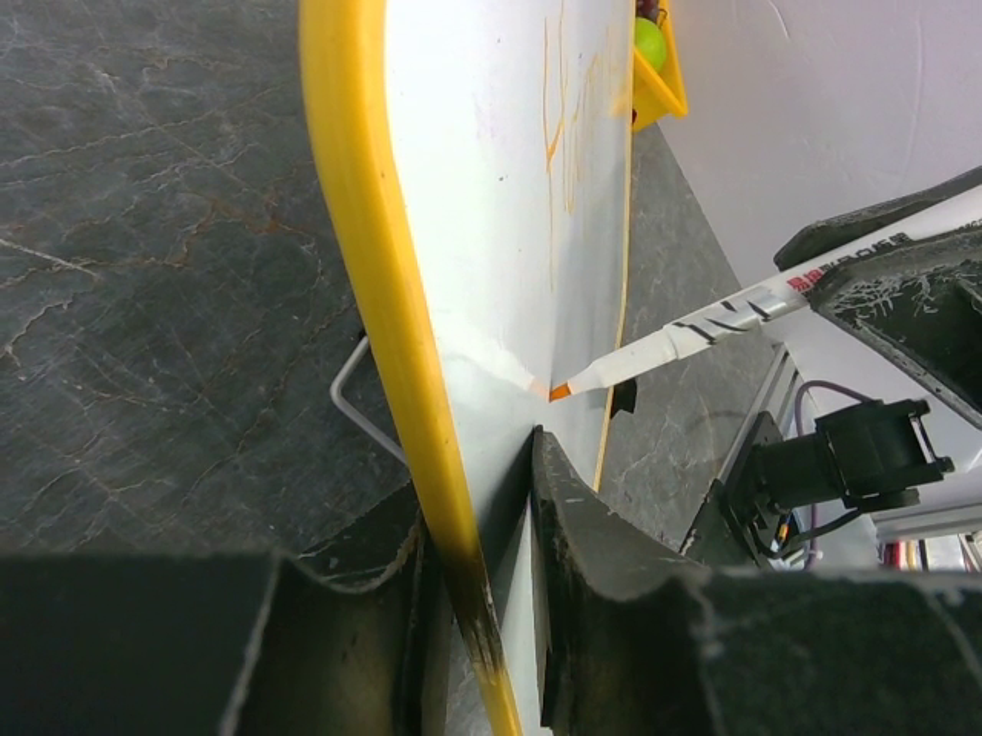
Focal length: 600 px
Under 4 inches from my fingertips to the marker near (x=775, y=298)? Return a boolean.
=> True
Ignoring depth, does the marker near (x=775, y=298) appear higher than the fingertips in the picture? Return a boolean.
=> True
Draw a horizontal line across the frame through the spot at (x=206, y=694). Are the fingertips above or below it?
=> Above
